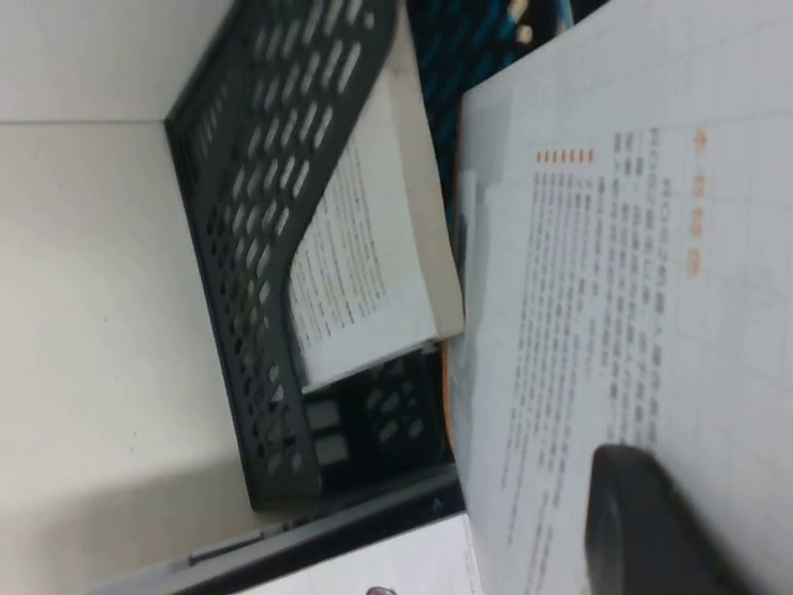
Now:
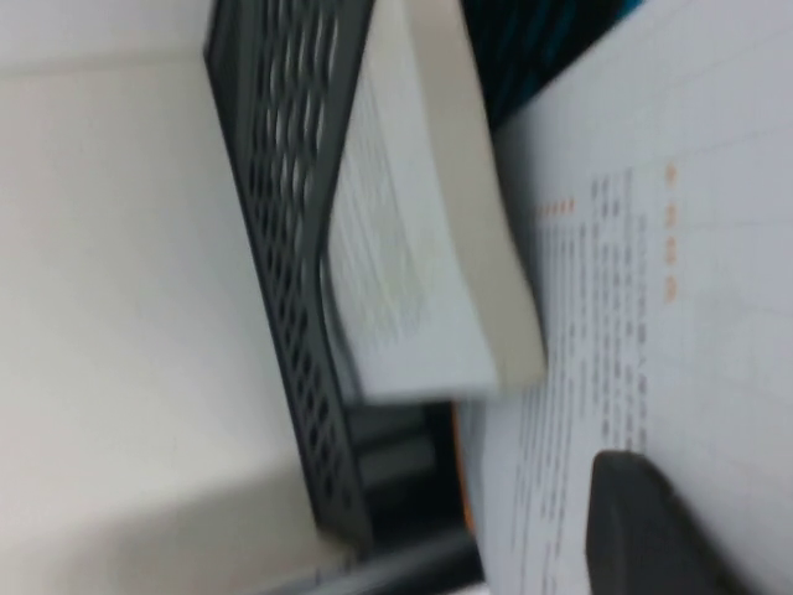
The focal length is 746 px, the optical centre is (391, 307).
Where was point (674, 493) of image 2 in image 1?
on the gripper
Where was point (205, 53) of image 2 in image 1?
[167, 122]
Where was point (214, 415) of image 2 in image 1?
[167, 416]
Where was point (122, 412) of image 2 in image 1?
[88, 410]
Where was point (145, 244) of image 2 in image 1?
[111, 272]
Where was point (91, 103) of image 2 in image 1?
[69, 154]
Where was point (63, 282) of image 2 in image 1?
[41, 299]
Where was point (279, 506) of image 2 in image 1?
[220, 493]
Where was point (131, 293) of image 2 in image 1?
[99, 311]
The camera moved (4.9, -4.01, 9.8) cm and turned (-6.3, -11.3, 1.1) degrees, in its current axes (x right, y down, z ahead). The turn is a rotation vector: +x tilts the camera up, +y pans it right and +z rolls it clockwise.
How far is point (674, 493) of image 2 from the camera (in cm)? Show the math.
Same point in image 1: it moves with the camera, so can't triangulate
Depth ≈ 10.5 cm
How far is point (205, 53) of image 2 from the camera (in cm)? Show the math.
Same point in image 1: (167, 122)
Lens distortion: small
Without the rotation = (167, 122) rotated by (6.3, 11.3, -1.1) degrees = (312, 44)
Disparity in x = 312 − 205 = 107 px
Pixels from centre = 312 − 391 = -79 px
Depth = (focal length × move right − pixels from centre × move ahead) ÷ disparity = (746 × 4.9 − (-79) × 9.8) ÷ 107 = (3655.4 − (-774.2)) ÷ 107 = 4429.6 ÷ 107 = 41.4 cm
